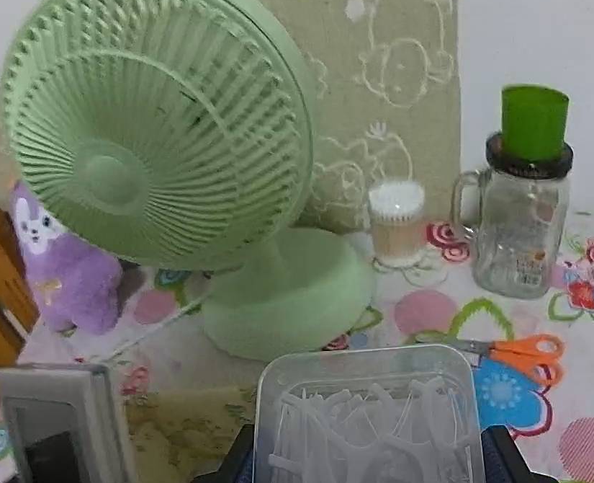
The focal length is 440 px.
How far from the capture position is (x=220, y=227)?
25.6 centimetres

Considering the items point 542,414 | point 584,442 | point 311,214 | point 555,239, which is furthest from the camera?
point 311,214

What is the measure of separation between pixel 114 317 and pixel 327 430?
0.418 metres

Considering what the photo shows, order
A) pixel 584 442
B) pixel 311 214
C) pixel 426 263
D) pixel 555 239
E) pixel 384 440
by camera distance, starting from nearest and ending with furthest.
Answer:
pixel 384 440
pixel 584 442
pixel 555 239
pixel 426 263
pixel 311 214

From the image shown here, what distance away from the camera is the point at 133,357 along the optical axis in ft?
1.373

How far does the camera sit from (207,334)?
1.361ft

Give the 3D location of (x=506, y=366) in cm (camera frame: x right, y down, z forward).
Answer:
(16.5, 9.6, 31.3)

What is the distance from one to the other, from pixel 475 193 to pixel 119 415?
324 mm

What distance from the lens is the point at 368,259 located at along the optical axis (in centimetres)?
45.2

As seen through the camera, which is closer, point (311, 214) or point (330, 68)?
point (330, 68)

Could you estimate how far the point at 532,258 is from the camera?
1.077 feet

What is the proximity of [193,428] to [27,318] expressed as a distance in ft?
1.459

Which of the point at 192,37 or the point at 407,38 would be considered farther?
the point at 407,38

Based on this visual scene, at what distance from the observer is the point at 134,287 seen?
512mm

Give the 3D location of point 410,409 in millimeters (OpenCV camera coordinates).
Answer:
(29, 43, 107)

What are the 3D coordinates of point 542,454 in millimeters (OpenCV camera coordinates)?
(167, 143, 245)

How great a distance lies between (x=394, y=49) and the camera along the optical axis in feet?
1.275

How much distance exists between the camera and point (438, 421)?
104 mm

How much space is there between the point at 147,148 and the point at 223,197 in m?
0.050

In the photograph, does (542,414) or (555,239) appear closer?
(542,414)

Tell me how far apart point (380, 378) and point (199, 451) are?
8.21 inches

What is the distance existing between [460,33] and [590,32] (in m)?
0.141

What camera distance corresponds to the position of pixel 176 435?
0.867 ft
